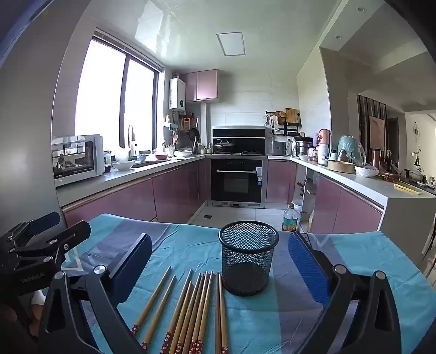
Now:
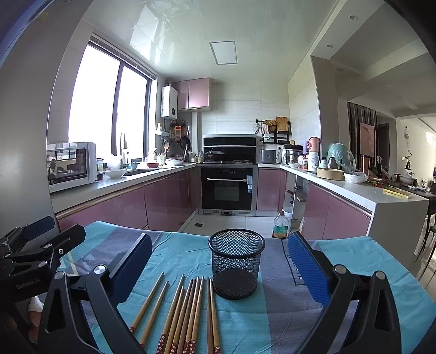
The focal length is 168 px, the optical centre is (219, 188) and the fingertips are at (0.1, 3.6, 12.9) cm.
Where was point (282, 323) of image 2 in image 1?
[294, 322]
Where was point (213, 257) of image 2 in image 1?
[223, 251]
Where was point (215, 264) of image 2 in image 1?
[225, 258]
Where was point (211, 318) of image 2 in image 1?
[219, 316]
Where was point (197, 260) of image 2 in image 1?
[206, 254]
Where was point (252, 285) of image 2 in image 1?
[263, 281]
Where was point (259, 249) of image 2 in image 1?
[272, 242]
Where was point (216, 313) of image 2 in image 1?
[225, 311]
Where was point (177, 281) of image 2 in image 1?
[185, 276]
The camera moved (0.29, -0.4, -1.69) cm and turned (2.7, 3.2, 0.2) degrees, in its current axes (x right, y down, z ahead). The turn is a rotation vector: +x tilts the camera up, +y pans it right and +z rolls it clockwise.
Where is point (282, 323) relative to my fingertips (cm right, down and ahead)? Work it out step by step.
In image 1: (294, 322)
Lens distortion: too large to triangulate
Depth by eye ~ 17.2 cm
Right of the camera ~ 9.3 cm
Down from the camera ~ 19.7 cm
Offset = (right, down, depth) - fingertips = (9.3, 19.7, 17.2) - (0.1, 3.6, 12.9) = (9.2, 16.1, 4.3) cm
If I closed now, would that point be between the fingertips? no
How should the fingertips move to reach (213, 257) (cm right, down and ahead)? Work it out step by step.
In image 1: (223, 251)
Lens distortion: small
Corrected for the turn = (223, 251) rotated by (-2.7, -3.2, -0.2) degrees = (214, 260)
Parallax in y = 260 - 257 = 3 px, too small to triangulate
Depth by eye ~ 24.2 cm
Right of the camera ~ -0.9 cm
Down from the camera ~ 10.6 cm
Offset = (right, down, depth) - fingertips = (-0.9, 10.6, 24.2) - (0.1, 3.6, 12.9) = (-1.0, 7.0, 11.3) cm
If I closed now, would that point be between the fingertips? no
